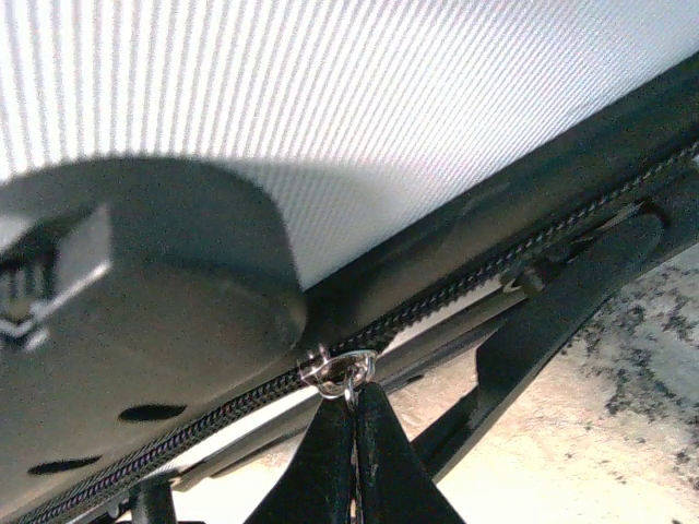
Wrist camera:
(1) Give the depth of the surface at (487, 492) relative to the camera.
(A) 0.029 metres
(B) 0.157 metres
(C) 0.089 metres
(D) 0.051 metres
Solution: (B) 0.157 metres
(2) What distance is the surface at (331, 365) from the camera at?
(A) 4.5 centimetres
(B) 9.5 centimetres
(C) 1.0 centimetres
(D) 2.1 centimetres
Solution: (B) 9.5 centimetres
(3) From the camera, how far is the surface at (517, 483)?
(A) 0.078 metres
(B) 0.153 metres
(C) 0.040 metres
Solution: (B) 0.153 metres
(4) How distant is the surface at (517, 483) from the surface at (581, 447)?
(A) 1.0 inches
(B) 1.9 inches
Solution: (A) 1.0 inches
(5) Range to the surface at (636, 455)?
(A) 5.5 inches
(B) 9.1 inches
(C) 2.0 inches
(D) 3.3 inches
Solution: (A) 5.5 inches
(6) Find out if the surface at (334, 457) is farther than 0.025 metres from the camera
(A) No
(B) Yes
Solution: (B) Yes
